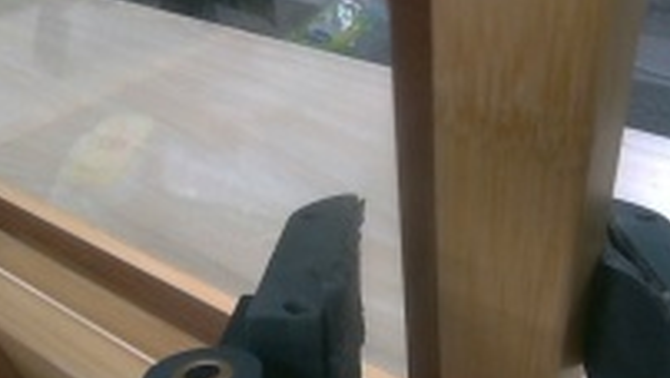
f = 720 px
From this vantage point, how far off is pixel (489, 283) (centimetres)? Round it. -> About 8 centimetres.
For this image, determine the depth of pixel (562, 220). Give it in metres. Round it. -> About 0.07 metres.
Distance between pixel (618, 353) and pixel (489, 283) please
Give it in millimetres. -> About 17 millimetres.
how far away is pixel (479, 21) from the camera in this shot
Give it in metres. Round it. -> About 0.06 metres.
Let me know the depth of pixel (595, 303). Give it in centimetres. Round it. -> About 8 centimetres.
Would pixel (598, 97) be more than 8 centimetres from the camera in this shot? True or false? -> False.
